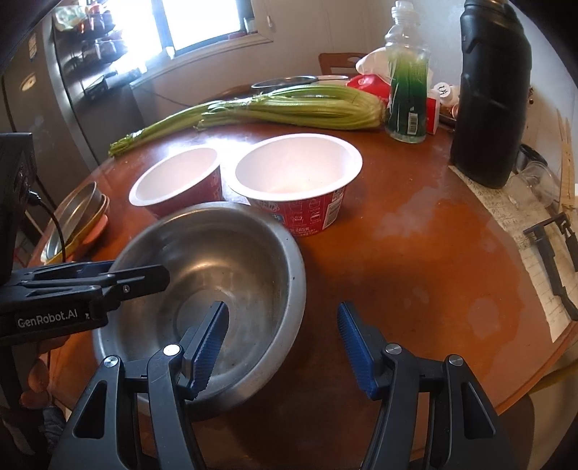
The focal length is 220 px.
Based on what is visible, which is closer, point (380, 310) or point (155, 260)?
point (380, 310)

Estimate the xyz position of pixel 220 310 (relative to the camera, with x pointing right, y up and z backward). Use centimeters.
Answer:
(-3.2, -3.1, -10.4)

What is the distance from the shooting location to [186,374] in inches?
2.58

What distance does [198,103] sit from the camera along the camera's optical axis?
43.72 inches

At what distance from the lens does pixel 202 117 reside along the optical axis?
0.438 metres

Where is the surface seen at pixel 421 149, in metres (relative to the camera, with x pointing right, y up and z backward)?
(0.205, 0.147, -0.265)

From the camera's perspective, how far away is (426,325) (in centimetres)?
11.9

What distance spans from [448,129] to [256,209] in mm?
444

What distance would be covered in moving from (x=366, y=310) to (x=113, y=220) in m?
0.343

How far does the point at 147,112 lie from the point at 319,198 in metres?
1.562

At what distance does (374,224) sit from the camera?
0.182 metres

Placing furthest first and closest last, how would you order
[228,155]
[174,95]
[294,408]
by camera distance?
1. [174,95]
2. [228,155]
3. [294,408]

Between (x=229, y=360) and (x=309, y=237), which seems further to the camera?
(x=309, y=237)

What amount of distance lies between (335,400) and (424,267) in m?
0.115

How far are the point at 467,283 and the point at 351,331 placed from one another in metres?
0.120

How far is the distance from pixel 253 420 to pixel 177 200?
169 mm

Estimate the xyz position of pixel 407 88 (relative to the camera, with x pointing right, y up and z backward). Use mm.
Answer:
(168, 219, -214)

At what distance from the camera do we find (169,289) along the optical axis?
0.158m

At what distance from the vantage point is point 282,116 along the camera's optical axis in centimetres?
34.8

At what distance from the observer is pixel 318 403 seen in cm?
10.2

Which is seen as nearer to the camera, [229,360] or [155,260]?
[229,360]

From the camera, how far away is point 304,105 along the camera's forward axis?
0.309 meters

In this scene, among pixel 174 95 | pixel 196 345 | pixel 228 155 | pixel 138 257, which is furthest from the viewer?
pixel 174 95
